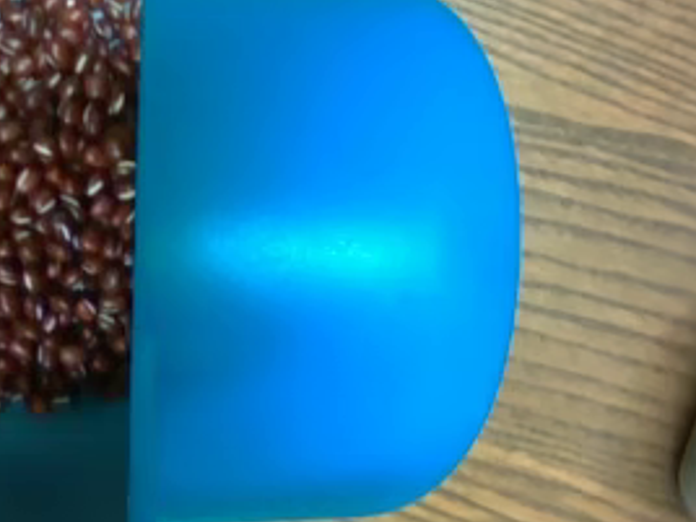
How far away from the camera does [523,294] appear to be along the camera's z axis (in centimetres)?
30.5

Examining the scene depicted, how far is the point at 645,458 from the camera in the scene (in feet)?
1.07

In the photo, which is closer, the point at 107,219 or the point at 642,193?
the point at 107,219

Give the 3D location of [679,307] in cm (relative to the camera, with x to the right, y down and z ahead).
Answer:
(11.1, 1.7, 32.2)

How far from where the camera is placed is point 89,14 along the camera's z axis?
208mm

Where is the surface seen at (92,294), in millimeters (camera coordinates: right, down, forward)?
(-65, 8, 206)

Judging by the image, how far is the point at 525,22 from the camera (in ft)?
0.97

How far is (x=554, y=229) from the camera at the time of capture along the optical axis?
30.5 cm

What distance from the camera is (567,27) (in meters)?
0.30

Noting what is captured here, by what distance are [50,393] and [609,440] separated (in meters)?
0.20

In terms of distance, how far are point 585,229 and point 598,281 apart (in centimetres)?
1.9

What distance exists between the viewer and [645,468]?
1.069 ft

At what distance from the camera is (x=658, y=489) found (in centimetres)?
32.9

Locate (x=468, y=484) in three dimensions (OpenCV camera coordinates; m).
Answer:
(0.040, 0.078, 0.308)

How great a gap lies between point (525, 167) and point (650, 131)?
0.04 meters

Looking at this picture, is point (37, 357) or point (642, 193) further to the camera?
point (642, 193)

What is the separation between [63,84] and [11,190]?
3.0 centimetres

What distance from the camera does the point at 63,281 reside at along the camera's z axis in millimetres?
202

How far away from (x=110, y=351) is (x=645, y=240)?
192 millimetres

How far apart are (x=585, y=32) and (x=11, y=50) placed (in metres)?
0.19
